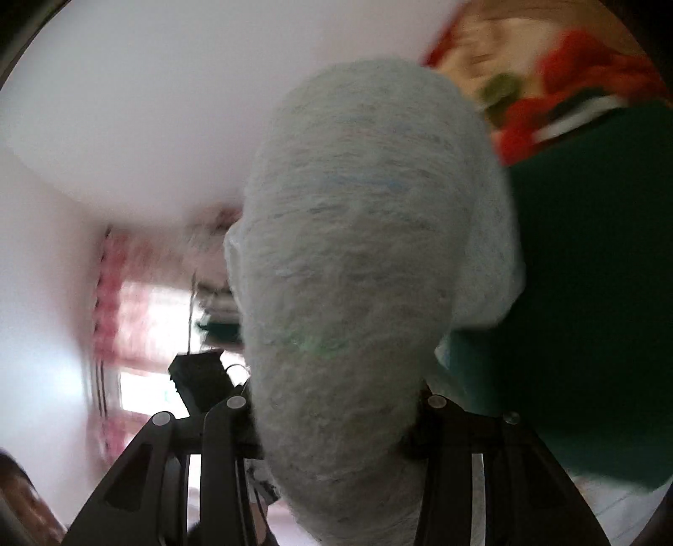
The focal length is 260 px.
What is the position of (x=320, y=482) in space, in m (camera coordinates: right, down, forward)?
(-0.003, 0.061, 0.066)

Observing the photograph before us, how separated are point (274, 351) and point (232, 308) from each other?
1.909 meters

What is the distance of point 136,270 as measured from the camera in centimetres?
210.6

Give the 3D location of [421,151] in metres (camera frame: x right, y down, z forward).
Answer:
(0.028, -0.044, 0.070)

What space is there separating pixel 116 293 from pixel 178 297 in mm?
791

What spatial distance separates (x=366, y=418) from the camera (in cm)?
6.8

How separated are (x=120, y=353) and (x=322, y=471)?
3116mm

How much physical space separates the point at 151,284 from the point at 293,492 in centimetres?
275.7

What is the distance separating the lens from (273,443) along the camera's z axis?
7.2cm

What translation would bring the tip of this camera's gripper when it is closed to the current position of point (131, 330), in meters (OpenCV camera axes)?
(-2.107, 0.384, 1.976)

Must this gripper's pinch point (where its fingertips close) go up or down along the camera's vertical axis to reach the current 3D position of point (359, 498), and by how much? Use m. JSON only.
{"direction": "down", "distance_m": 0.032}

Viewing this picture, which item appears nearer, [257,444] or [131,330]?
[257,444]

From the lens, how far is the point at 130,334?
210.6 cm

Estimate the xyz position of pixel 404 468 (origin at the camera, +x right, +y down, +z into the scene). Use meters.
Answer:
(0.025, 0.060, 0.069)

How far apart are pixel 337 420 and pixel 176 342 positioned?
273.0cm

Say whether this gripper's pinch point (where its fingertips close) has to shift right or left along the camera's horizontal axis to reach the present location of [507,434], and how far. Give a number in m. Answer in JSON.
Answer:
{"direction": "right", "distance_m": 0.057}

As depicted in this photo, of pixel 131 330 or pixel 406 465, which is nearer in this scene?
pixel 406 465

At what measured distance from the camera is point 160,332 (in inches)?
86.64

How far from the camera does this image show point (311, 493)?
66 mm

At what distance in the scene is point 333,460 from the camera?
66mm

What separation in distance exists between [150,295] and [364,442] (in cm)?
278.7

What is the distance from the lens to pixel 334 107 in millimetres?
69

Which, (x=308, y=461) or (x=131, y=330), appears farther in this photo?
(x=131, y=330)

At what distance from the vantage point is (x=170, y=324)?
222.9cm

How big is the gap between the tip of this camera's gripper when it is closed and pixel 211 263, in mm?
1974
